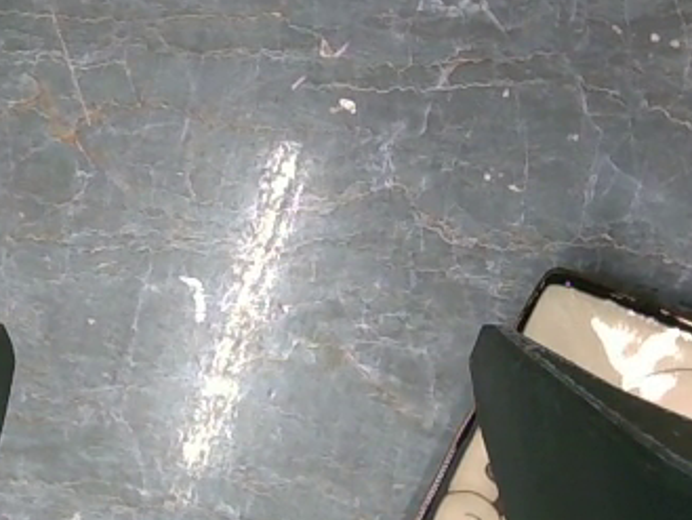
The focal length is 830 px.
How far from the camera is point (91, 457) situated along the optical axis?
38.4 centimetres

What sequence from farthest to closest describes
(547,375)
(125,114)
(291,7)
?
(125,114), (291,7), (547,375)

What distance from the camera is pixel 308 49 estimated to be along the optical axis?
34.3 cm

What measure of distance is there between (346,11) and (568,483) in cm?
26.3

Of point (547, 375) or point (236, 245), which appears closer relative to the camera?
point (547, 375)

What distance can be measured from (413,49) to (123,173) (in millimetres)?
141

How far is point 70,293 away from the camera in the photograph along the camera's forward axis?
0.380 m

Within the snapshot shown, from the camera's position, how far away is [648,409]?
107 millimetres

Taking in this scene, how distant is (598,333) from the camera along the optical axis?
1.005 feet

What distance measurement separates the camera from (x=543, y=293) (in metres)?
0.308

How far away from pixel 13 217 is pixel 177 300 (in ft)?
0.313

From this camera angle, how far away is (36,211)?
38.1 centimetres

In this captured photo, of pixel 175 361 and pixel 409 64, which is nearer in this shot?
pixel 409 64

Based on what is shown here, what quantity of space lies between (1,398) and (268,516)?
0.795ft

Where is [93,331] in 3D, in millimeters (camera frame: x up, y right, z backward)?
(-34, -119, -379)

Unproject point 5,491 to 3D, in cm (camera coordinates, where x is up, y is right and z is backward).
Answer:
(-11.6, -17.0, -39.7)

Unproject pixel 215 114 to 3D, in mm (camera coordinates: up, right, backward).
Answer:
(64, -57, -355)

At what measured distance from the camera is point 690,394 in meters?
0.304

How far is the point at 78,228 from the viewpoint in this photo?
37.6 centimetres

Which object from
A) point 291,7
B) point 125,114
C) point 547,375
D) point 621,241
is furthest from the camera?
point 125,114

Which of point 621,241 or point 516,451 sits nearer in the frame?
point 516,451

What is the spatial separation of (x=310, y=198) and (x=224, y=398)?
0.097 m

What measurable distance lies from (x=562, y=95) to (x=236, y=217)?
14.1cm
